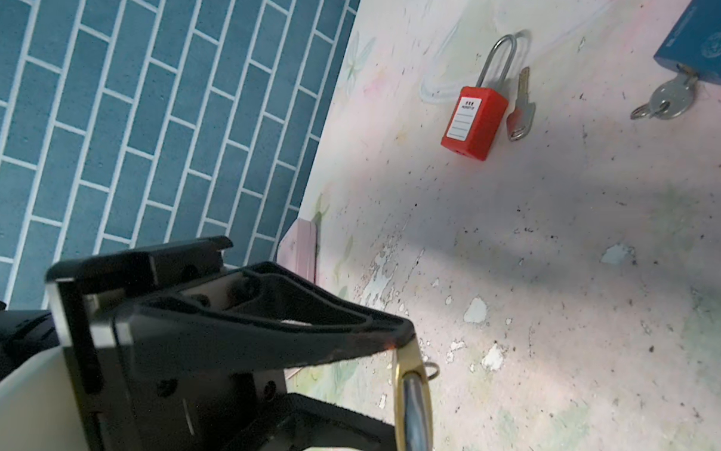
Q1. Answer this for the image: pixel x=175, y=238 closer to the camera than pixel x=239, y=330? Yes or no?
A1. no

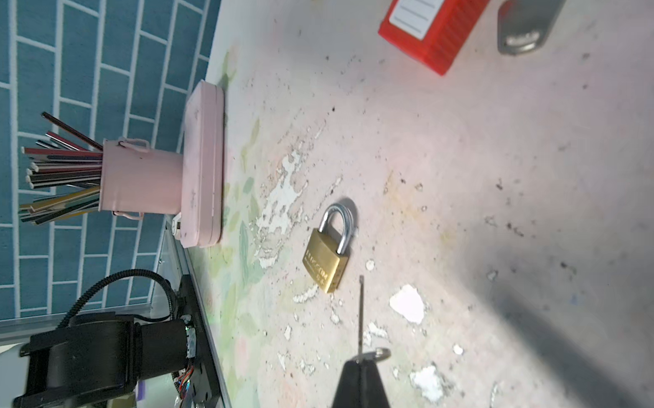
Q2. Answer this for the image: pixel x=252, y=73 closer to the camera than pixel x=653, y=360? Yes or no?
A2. no

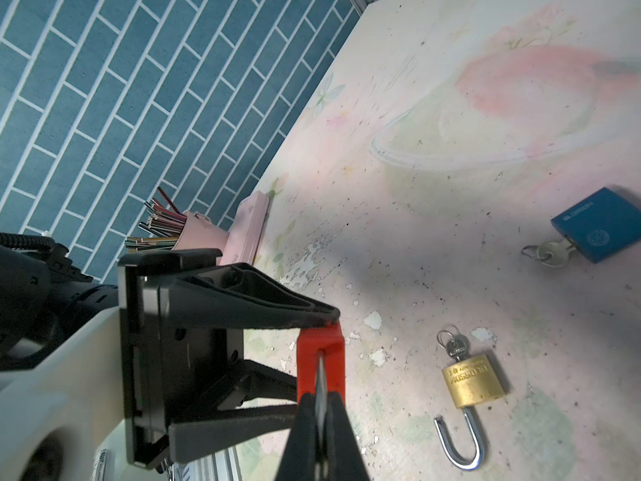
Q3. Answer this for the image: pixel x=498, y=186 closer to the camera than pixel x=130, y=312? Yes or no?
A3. no

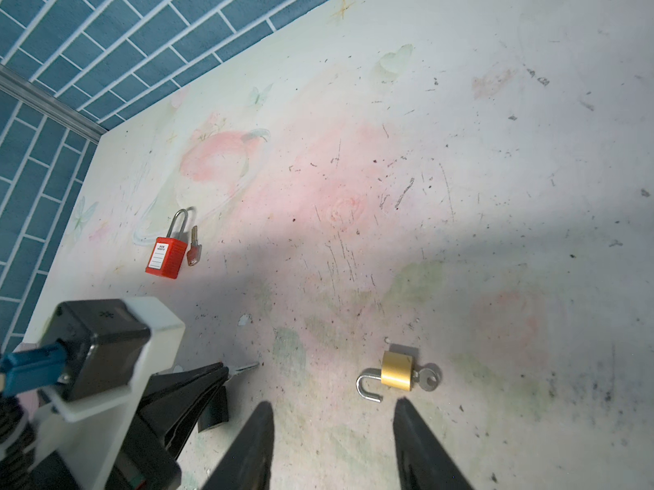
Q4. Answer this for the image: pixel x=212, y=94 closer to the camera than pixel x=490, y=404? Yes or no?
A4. no

